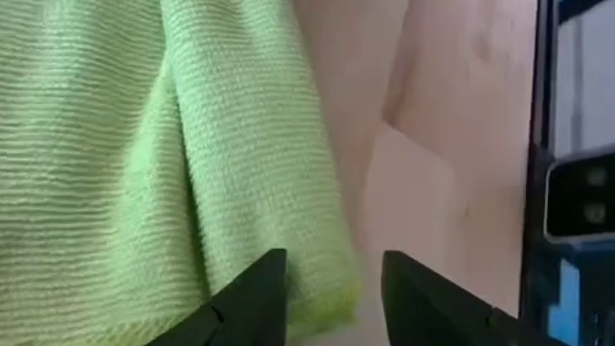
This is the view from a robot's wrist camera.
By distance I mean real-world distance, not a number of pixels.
| pixel (118, 107) to pixel (263, 271) dist | 7.0 centimeters. |
| sensor-to-pixel (429, 123) distance | 19.9 centimeters. |
| pixel (91, 58) camera range | 12.6 centimeters. |
| 3D distance between pixel (429, 21) and pixel (429, 123) | 5.7 centimeters. |
